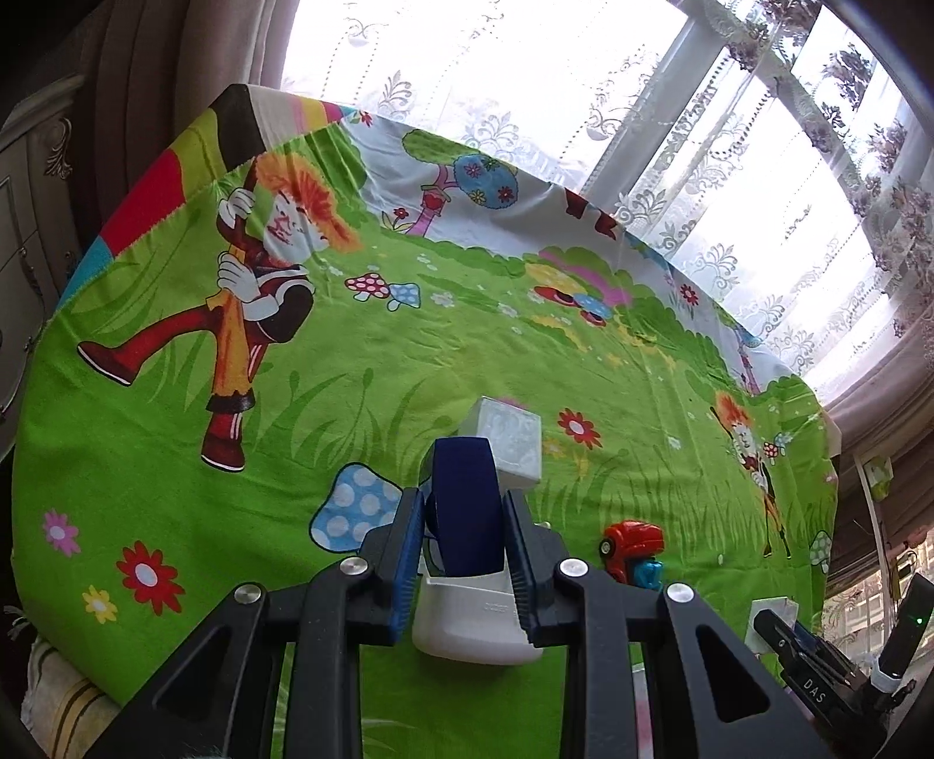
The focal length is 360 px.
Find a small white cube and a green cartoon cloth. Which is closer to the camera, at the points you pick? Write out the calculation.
Small white cube: at (513, 431), depth ≈ 19.3 cm
Green cartoon cloth: at (313, 285), depth ≈ 24.8 cm
Depths: 19.3 < 24.8
Closer to the camera: small white cube
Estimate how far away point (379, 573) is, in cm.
7.2
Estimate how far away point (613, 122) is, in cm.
41.3
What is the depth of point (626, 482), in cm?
25.3
